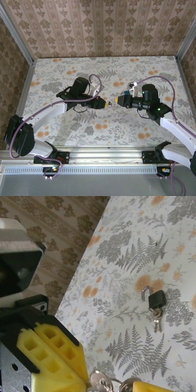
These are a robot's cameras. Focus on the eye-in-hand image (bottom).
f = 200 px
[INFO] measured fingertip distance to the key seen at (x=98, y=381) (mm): 46
